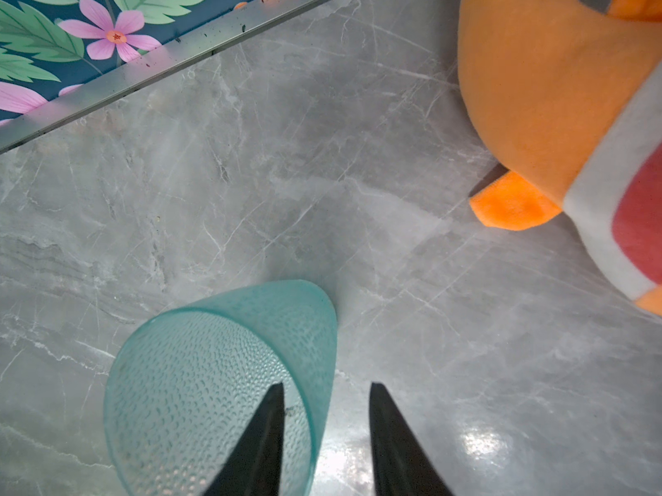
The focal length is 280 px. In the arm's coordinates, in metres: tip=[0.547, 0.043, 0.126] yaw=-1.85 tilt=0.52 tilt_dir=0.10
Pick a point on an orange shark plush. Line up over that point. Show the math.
Orange shark plush: at (580, 75)
Going straight down, the gripper lands at: (320, 400)
Offset right in the picture ≈ 0.102 m
Offset up in the picture ≈ 0.117 m
Picture right, in the arm's axes = (cos(yaw), sin(yaw)) = (cos(-1.85), sin(-1.85)) = (-0.276, -0.961)
Picture up, in the arm's axes = (-sin(yaw), cos(yaw)) = (0.961, -0.276)
Move = offset right * picture right + offset up * picture up = 0.102 * (-0.276, -0.961) + 0.117 * (0.961, -0.276) = (0.084, -0.130) m
New position = tip + move = (0.547, 0.043) + (0.084, -0.130) = (0.631, -0.087) m
Length of the move = sqrt(0.084^2 + (-0.130)^2) = 0.155 m
Lined up to begin with (within 0.02 m)? 0.155 >= 0.02, so no
